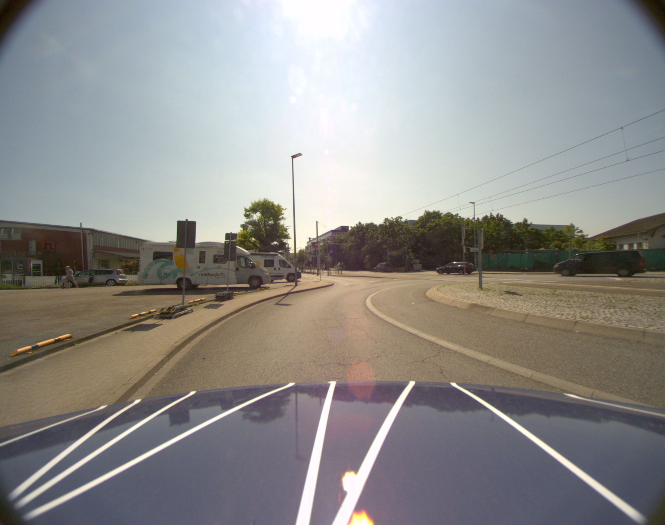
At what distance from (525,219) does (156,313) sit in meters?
70.9

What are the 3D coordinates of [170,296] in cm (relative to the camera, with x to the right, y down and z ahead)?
(-811, 156, 1162)

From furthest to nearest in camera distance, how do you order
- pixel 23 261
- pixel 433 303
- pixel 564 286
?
1. pixel 23 261
2. pixel 564 286
3. pixel 433 303

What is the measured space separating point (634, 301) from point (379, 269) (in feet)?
116

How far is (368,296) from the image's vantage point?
11.3 meters

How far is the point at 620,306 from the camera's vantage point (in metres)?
6.36

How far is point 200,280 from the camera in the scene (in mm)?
13242

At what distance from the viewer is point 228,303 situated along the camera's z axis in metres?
10.2

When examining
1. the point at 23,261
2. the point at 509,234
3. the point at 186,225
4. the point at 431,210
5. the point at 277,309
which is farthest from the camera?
the point at 509,234

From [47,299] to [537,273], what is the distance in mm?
36192

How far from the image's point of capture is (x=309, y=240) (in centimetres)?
3885

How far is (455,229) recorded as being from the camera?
149 feet

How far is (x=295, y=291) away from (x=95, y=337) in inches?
371

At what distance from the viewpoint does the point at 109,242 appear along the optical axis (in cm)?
3824

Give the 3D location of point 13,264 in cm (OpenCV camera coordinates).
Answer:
(-4356, -1, 3175)

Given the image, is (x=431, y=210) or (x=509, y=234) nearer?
(x=431, y=210)

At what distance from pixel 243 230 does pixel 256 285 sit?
1148 inches

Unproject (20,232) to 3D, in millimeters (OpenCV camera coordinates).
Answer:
(-42954, -4463, 31997)

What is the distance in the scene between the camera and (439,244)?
4594 cm

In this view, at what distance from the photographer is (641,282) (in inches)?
498

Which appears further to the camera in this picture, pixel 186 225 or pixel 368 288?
pixel 368 288

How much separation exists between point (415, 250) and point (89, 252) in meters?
54.1

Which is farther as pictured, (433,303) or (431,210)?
(431,210)
